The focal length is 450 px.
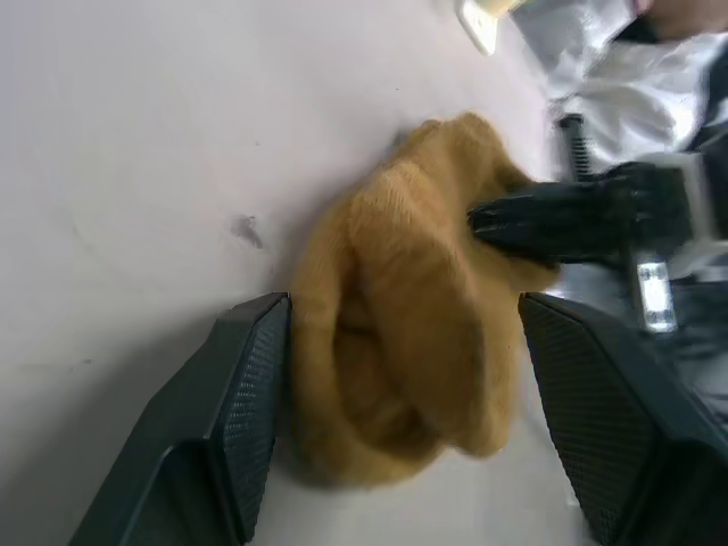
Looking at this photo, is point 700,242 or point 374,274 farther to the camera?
point 700,242

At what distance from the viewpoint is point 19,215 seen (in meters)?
0.072

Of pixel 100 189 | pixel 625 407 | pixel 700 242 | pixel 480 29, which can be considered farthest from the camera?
pixel 480 29

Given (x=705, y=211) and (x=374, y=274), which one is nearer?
(x=374, y=274)

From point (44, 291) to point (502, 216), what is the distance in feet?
0.518

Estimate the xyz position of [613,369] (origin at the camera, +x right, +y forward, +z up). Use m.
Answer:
(0.037, 0.066, -0.014)

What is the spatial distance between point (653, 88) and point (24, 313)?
1.019 metres

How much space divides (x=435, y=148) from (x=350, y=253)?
3.44 inches

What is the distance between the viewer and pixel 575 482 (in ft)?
0.258

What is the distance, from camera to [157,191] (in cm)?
9.1

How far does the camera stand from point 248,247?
3.96 inches

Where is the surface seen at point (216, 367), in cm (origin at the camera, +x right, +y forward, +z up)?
(-2.3, 6.9, -1.4)

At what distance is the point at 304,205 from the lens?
0.115 metres

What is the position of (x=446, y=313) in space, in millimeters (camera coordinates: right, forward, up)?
(19, 102, -9)

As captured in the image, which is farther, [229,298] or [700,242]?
[700,242]

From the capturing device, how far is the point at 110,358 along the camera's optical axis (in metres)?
0.075

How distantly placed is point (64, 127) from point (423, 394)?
0.089m

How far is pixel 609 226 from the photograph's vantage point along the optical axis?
0.610 feet

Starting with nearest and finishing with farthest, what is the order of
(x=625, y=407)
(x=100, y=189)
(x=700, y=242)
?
(x=625, y=407) < (x=100, y=189) < (x=700, y=242)

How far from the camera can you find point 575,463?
0.257ft

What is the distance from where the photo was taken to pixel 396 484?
0.330 ft

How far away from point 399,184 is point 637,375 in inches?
3.03

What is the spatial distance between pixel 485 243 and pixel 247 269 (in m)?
0.114
